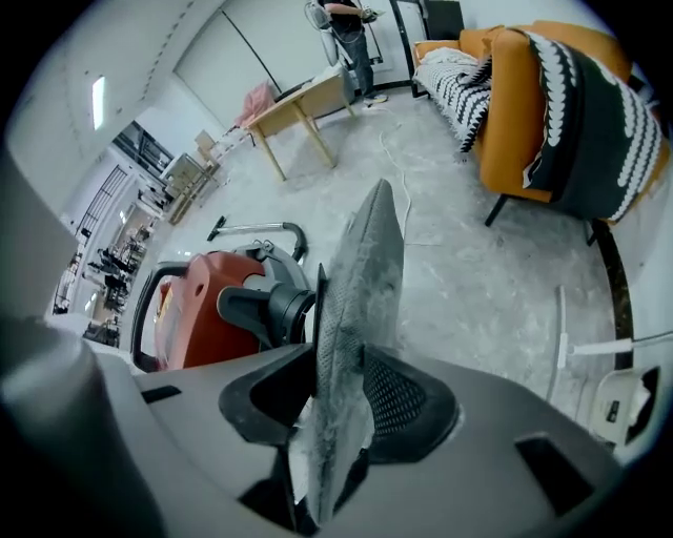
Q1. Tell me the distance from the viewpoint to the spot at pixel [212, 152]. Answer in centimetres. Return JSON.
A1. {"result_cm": 265.9}

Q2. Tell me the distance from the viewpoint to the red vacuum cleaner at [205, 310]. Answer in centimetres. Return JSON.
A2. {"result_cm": 10.6}

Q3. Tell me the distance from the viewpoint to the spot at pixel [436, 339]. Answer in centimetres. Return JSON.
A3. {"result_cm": 37.9}

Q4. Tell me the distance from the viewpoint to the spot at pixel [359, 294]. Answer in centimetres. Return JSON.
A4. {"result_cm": 10.6}

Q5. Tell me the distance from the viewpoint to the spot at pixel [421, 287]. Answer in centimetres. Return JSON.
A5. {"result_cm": 45.1}

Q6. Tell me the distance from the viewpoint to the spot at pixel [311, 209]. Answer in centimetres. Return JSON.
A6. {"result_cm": 78.3}

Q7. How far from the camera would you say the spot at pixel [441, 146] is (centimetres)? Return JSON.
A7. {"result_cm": 63.9}

